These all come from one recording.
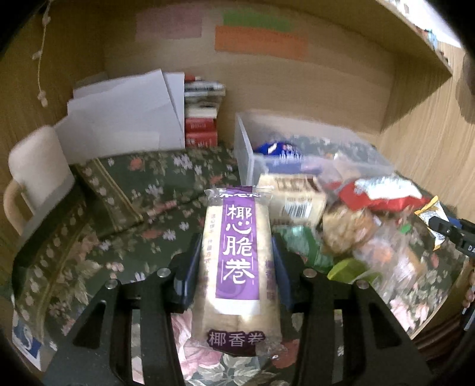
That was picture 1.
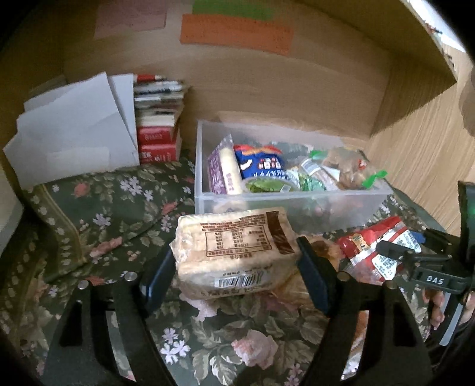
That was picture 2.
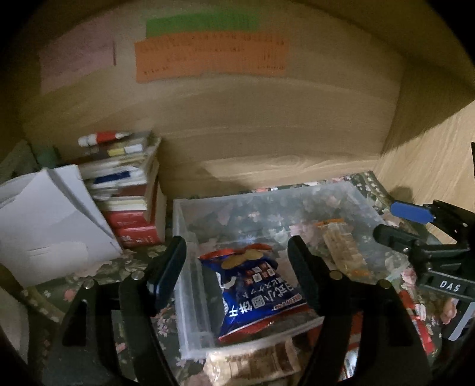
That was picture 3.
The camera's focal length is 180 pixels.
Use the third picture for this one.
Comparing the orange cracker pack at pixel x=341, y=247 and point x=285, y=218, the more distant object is point x=285, y=218.
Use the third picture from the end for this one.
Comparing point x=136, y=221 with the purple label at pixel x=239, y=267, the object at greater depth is point x=136, y=221.
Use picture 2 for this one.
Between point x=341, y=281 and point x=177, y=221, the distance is 18.0 cm.
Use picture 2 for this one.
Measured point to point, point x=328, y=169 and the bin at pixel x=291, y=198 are 13.2 cm apart.
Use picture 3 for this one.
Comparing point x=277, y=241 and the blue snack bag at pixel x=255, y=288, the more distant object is point x=277, y=241.
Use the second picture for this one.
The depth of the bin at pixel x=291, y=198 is 15.2 cm.
